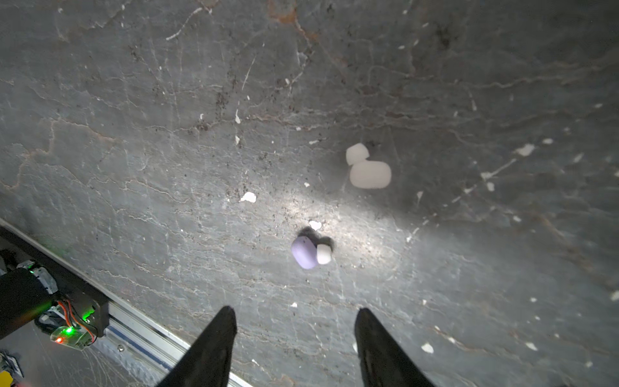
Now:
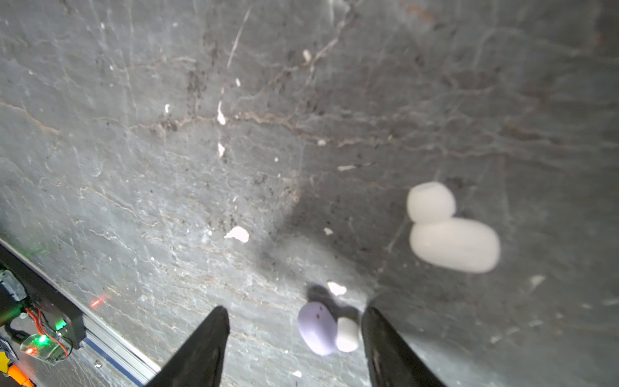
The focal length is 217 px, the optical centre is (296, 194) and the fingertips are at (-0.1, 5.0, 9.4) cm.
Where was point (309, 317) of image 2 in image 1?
[298, 243]
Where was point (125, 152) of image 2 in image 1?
[168, 149]
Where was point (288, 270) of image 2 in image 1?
[283, 217]
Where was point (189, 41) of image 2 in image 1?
[218, 75]
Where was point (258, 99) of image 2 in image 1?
[260, 106]
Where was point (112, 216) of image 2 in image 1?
[151, 200]
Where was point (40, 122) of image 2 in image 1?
[99, 133]
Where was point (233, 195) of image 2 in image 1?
[245, 169]
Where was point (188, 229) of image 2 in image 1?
[212, 200]
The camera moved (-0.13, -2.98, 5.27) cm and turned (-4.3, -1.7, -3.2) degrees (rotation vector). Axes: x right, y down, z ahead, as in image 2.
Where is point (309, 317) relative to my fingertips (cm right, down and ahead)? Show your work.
Same point in image 1: (298, 243)
Lens distortion: small
Without the rotation = (298, 243) rotated by (4.3, 1.7, 3.2) degrees = (302, 226)
Parallax in y = 226 − 317 = -91 px
Pixels from centre = 226 − 194 = 32 px
Depth = (focal length × move down − pixels from centre × move ahead) / parallax = (217 × (-2.98) − 32 × 5.27) / (-91) = (-646.66 − 168.64) / (-91) = -815.3 / (-91) = 9.0 cm
Right of the camera ≈ 0.5 cm
Down from the camera ≈ 4.8 cm
Offset = (right, down, depth) − fingertips = (0.5, 4.8, 9.0) − (-0.1, 5.0, 9.4) = (0.6, -0.2, -0.4) cm
Between the fingers? yes
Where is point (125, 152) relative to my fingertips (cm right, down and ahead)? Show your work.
Same point in image 1: (168, 149)
Lens distortion: small
Without the rotation = (168, 149) rotated by (4.3, 1.7, 3.2) degrees = (177, 126)
Parallax in x = 177 − 125 = 52 px
Pixels from centre = 177 − 296 = -119 px
Depth = (focal length × move right − pixels from centre × move ahead) / parallax = (217 × (-0.13) − (-119) × 5.27) / 52 = (-28.21 − (-627.13)) / 52 = 598.92 / 52 = 11.5 cm
Right of the camera = (x − centre x) × depth / focal length = (125 − 296) × 11.5 / 217 = -9.1 cm
Down from the camera = (y − centre y) × depth / focal length = (152 − 194) × 11.5 / 217 = -2.2 cm
Offset = (right, down, depth) − fingertips = (-9.1, -2.2, 11.5) − (-0.1, 5.0, 9.4) = (-9.0, -7.2, 2.1) cm
Between the fingers? no
